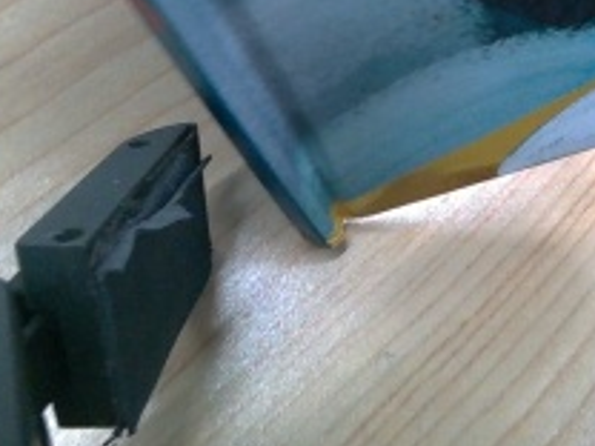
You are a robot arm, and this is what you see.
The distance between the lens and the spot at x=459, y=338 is 10.2 cm.
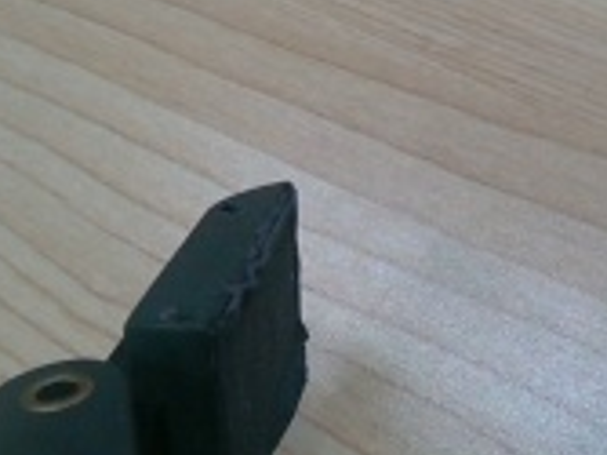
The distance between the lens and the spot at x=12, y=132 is 16.2 cm.
